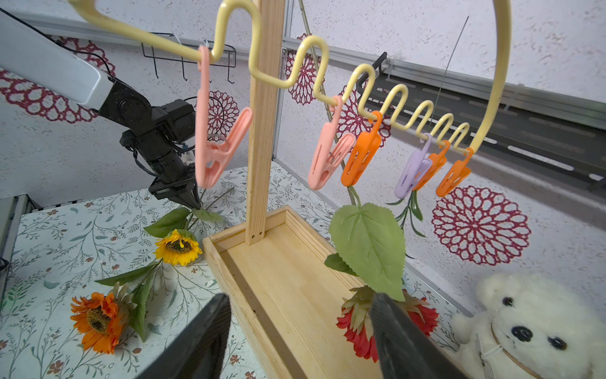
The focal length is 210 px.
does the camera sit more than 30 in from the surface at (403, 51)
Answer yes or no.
No
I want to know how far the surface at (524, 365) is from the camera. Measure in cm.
29.1 cm
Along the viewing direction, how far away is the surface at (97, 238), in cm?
47.6 cm
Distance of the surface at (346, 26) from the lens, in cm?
59.0 cm
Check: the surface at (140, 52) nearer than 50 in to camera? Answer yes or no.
Yes
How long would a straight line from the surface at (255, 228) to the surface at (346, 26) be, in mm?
568 mm
